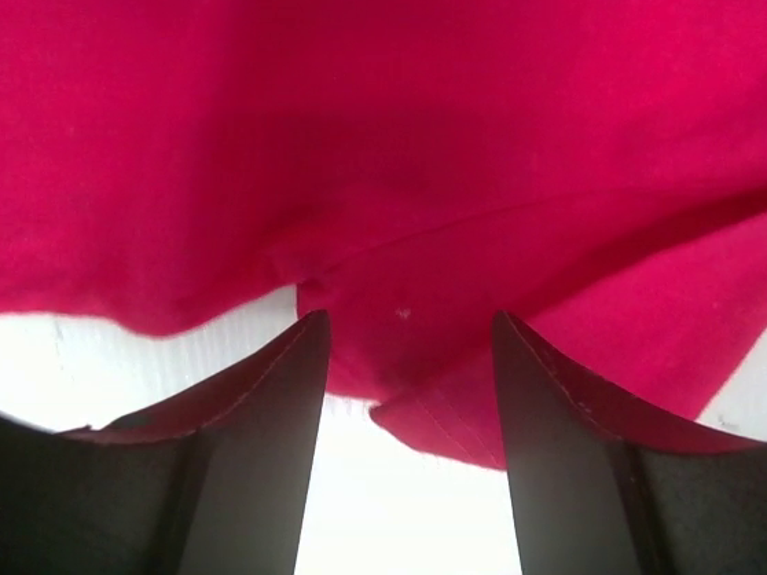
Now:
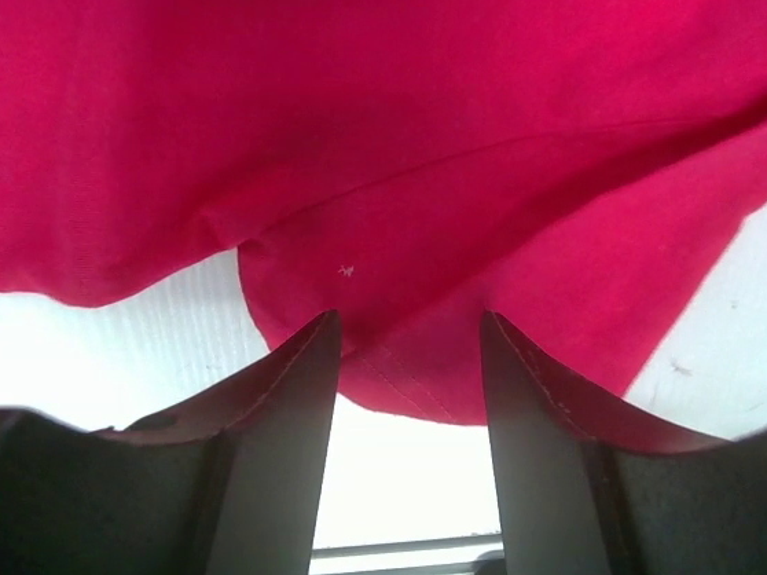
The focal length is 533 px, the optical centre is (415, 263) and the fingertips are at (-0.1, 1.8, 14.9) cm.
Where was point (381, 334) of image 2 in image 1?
[436, 377]
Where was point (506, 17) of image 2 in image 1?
[574, 74]
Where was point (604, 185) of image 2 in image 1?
[662, 241]
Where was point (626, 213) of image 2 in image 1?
[682, 270]
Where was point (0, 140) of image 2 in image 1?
[84, 170]
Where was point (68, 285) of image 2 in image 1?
[136, 315]
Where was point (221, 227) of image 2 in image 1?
[283, 266]
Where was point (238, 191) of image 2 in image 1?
[301, 232]
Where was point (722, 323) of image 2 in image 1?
out of view
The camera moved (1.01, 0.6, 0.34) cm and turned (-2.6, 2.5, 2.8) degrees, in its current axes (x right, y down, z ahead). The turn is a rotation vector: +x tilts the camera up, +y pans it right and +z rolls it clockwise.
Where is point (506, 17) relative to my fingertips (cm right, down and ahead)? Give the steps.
Match in image 1: (574, 74)
Lens distortion: small
Corrected for the turn = (574, 74) rotated by (2.6, -2.5, -2.8) degrees = (542, 42)
Parallax in x = 542 − 506 = 36 px
Pixels from centre = 542 − 415 = 127 px
Depth = (focal length × move right − pixels from centre × move ahead) ÷ parallax = (533 × 1.01 − 127 × 0.34) ÷ 36 = (538.33 − 43.18) ÷ 36 = 495.15 ÷ 36 = 13.8 cm
Right of the camera = (x − centre x) × depth ÷ focal length = (506 − 415) × 13.8 ÷ 533 = 2.4 cm
Down from the camera = (y − centre y) × depth ÷ focal length = (17 − 263) × 13.8 ÷ 533 = -6.4 cm
Offset = (right, down, depth) − fingertips = (2.4, -6.4, 13.8) − (-0.1, 1.8, 14.9) = (2.5, -8.2, -1.1) cm
If I closed now, would that point be between the fingertips? no
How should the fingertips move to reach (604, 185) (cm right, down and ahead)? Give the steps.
Match in image 1: (662, 241)
Lens distortion: small
Corrected for the turn = (662, 241) rotated by (2.6, -2.5, -2.8) degrees = (633, 206)
Parallax in x = 633 − 604 = 29 px
Pixels from centre = 633 − 415 = 218 px
Depth = (focal length × move right − pixels from centre × move ahead) ÷ parallax = (533 × 1.01 − 218 × 0.34) ÷ 29 = (538.33 − 74.12) ÷ 29 = 464.21 ÷ 29 = 16.0 cm
Right of the camera = (x − centre x) × depth ÷ focal length = (604 − 415) × 16.0 ÷ 533 = 5.7 cm
Down from the camera = (y − centre y) × depth ÷ focal length = (185 − 263) × 16.0 ÷ 533 = -2.3 cm
Offset = (right, down, depth) − fingertips = (5.7, -2.3, 16.0) − (-0.1, 1.8, 14.9) = (5.8, -4.1, 1.1) cm
If I closed now, would that point be between the fingertips? no
